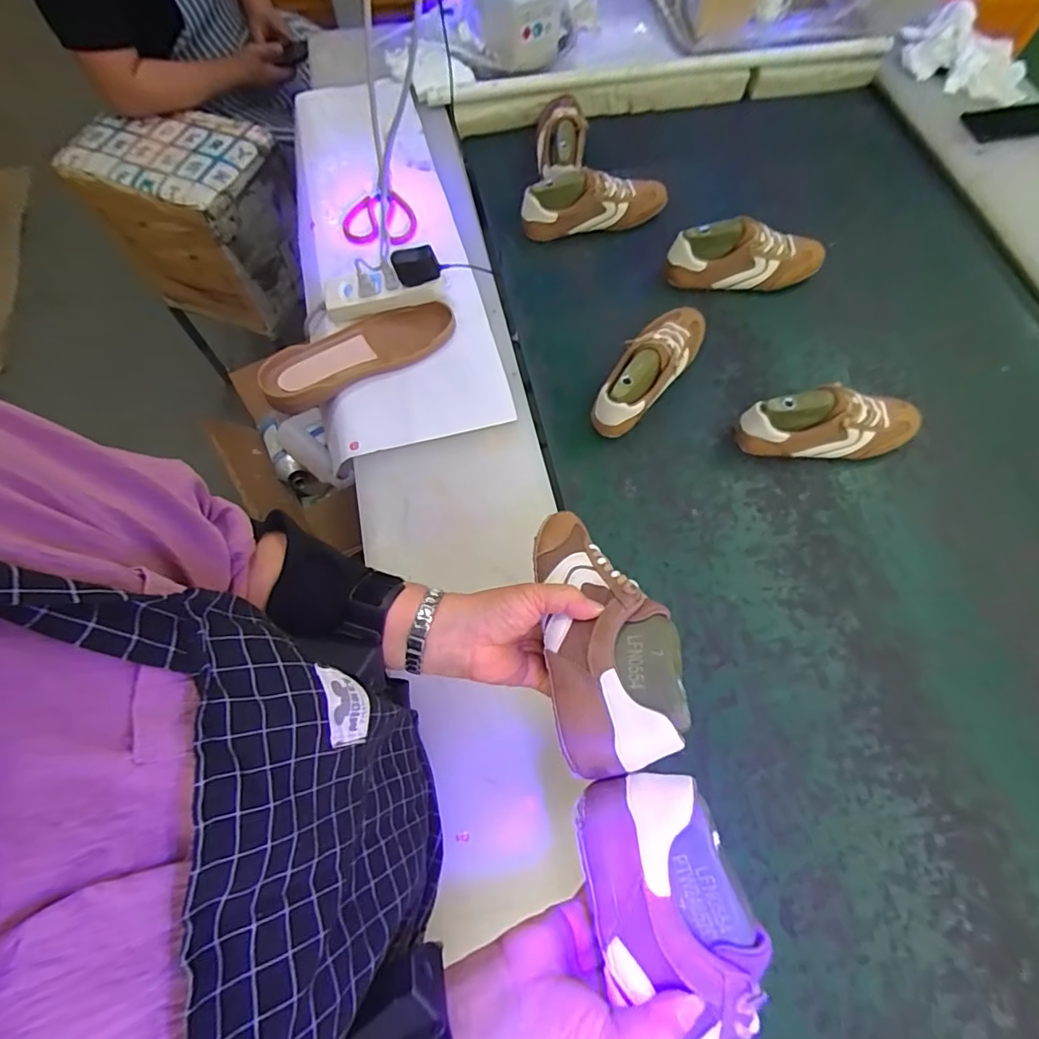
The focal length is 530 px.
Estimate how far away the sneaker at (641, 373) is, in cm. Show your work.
Opposite edges: (699, 311), (593, 428)
Physical size parallel to the image plane: about 22.3 cm
Size in pixels = sqrt((699 - 593)^2 + (428 - 311)^2) = 158 px
Distance from the camera = focal length * physical size / size in pixels = 530 * 22.3 / 158 = 74.8 cm
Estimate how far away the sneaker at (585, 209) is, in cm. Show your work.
Opposite edges: (520, 211), (666, 189)
Physical size parallel to the image plane: about 24.6 cm
Size in pixels = sqrt((666 - 520)^2 + (211 - 189)^2) = 148 px
Distance from the camera = focal length * physical size / size in pixels = 530 * 24.6 / 148 = 88.1 cm
